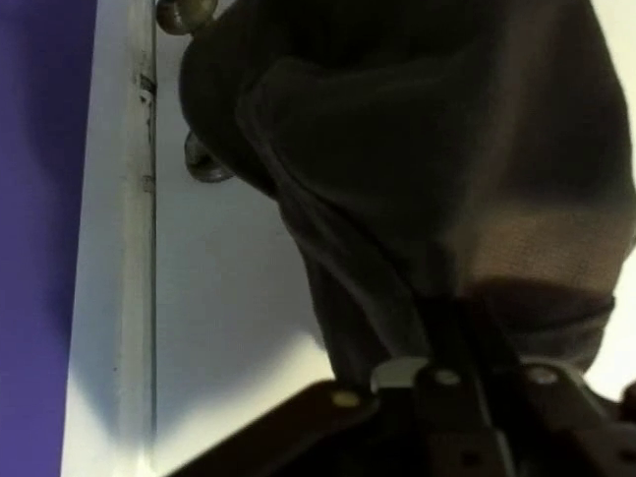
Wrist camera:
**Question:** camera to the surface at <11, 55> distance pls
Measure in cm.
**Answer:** Maybe 73.3 cm.

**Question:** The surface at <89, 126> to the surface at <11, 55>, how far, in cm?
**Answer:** The distance is about 21.2 cm.

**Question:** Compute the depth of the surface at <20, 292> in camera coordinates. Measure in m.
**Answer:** It's roughly 0.529 m from the lens.

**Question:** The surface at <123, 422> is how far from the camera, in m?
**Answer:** I'd estimate 0.422 m.

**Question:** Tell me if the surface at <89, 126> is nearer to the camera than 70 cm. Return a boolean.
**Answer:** True

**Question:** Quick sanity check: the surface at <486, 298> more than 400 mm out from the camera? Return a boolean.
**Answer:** False

